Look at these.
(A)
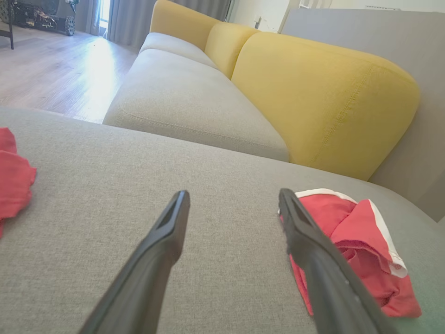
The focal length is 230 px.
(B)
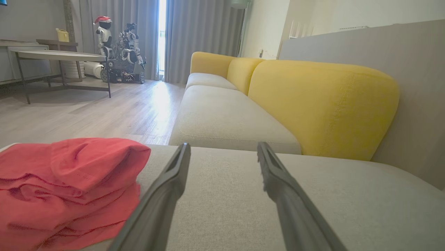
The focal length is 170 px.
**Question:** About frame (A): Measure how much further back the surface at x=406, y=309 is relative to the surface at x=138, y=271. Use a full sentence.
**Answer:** Along the optical axis, the surface at x=406, y=309 is offset behind the surface at x=138, y=271 by 0.15m.

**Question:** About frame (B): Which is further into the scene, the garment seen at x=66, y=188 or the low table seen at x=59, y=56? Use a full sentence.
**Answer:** Between the low table seen at x=59, y=56 and the garment seen at x=66, y=188, the one that lies farther from the camera is the low table.

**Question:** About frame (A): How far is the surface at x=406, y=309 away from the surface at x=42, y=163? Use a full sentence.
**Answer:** The distance from the surface at x=406, y=309 to the surface at x=42, y=163 is 0.44m.

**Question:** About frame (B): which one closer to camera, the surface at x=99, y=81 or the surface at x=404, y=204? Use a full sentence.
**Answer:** Of the surface at x=99, y=81 and the surface at x=404, y=204, nearest the camera position is the surface at x=404, y=204.

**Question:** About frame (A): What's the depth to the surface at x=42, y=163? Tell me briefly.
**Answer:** The surface at x=42, y=163 appears at a camera distance of 0.27m.

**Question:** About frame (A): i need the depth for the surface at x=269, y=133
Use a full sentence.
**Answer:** Looking through the camera, the surface at x=269, y=133 is about 0.76m away.

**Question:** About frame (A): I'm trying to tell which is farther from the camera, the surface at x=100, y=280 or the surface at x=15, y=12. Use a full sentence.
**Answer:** Checking the surface at x=100, y=280 against the surface at x=15, y=12, the farther from the camera turns out to be the surface at x=15, y=12.

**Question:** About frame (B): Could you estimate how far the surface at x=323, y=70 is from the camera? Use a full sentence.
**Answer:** The camera sees the surface at x=323, y=70 at a depth of 0.75m.

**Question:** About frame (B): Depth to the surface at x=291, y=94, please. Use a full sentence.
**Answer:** The estimated depth of the surface at x=291, y=94 from the camera is 0.92m.

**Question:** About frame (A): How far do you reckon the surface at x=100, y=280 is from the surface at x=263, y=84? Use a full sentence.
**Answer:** The vector from the surface at x=100, y=280 to the surface at x=263, y=84 has a length of 1.09m.

